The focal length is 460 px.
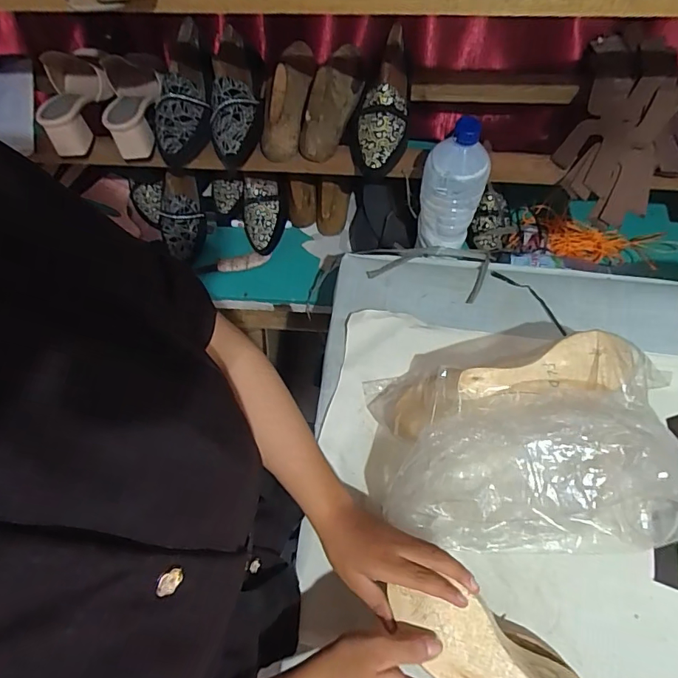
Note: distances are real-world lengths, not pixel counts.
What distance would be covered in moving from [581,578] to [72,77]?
1.024 m

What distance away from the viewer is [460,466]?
16.39 inches

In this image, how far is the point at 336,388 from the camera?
608 mm

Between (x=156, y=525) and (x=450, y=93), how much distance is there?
2.581ft

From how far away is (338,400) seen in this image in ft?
1.955

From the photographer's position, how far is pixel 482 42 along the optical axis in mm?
776

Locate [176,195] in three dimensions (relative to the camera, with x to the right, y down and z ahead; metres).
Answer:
(-0.281, -0.249, 0.801)

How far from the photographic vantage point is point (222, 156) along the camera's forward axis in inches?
26.42

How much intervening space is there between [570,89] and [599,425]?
0.600m

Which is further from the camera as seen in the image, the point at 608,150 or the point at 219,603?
the point at 608,150

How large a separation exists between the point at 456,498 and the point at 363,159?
1.569 ft

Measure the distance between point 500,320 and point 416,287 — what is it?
126 millimetres

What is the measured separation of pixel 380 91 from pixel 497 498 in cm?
55.4

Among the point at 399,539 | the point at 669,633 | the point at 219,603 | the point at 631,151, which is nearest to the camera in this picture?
the point at 219,603

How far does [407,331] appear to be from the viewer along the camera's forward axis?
62.7cm

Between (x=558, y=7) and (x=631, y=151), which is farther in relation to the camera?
(x=631, y=151)

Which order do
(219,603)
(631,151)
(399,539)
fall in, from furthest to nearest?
(631,151) > (399,539) > (219,603)

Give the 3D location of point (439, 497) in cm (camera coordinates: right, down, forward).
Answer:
(9.4, 14.8, 42.0)

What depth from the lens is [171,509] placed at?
0.240 metres

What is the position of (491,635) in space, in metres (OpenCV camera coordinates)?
(0.132, 0.256, 0.385)

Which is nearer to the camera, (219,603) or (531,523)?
(219,603)

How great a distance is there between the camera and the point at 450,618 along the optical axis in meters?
0.393

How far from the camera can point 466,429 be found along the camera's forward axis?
1.410 ft
